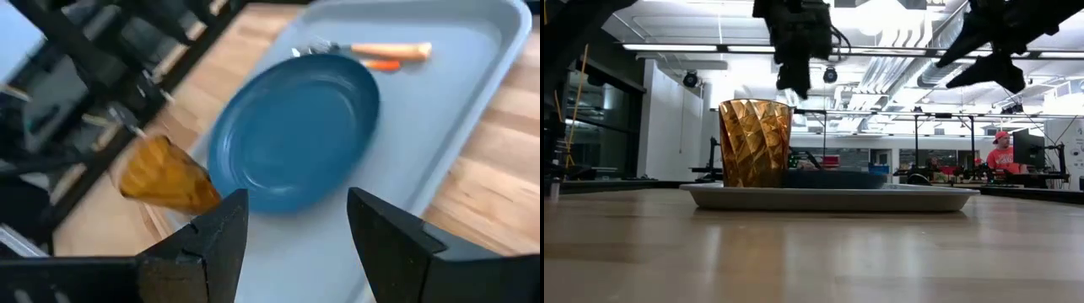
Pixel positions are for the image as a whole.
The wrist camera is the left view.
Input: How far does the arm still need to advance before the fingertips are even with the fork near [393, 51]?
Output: Approx. 28.8 centimetres
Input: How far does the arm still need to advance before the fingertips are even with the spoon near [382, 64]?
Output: Approx. 28.6 centimetres
